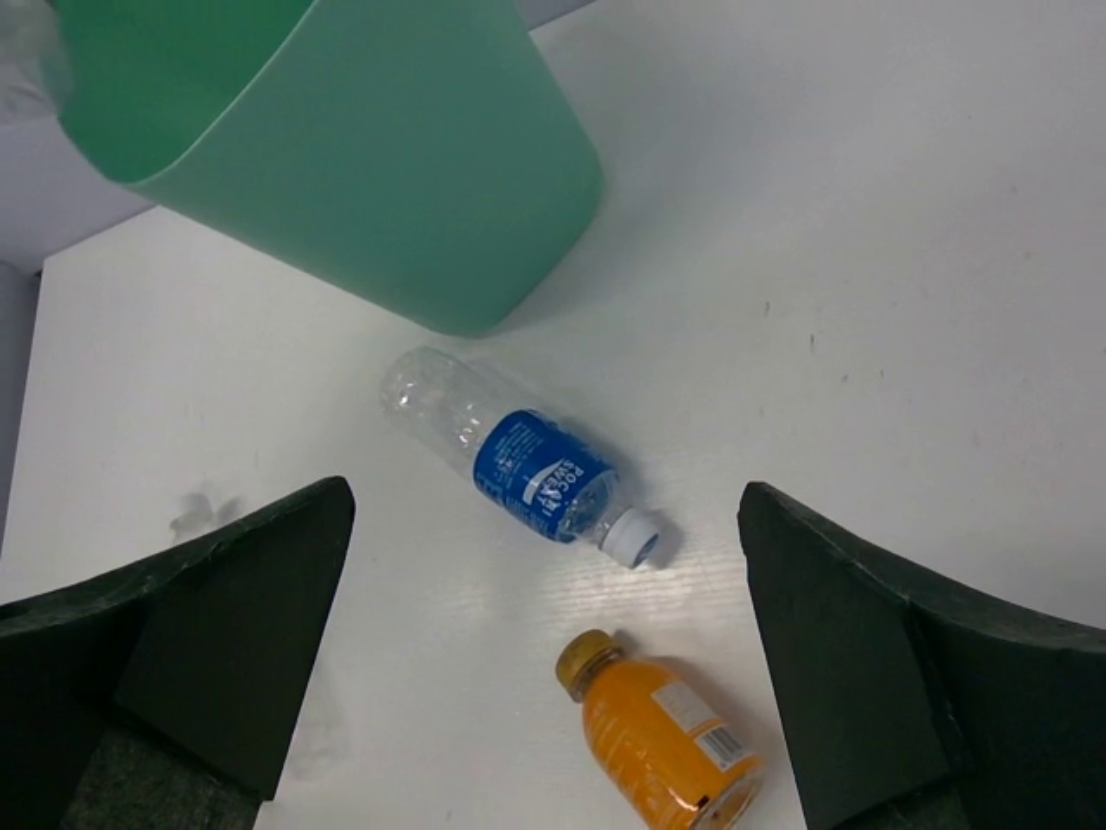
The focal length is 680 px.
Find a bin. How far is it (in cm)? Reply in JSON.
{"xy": [381, 156], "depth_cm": 32.5}
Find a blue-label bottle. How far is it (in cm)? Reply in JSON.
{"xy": [519, 467], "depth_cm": 39.9}
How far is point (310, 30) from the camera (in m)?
0.26
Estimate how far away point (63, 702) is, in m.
0.07
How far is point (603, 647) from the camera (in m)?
0.39
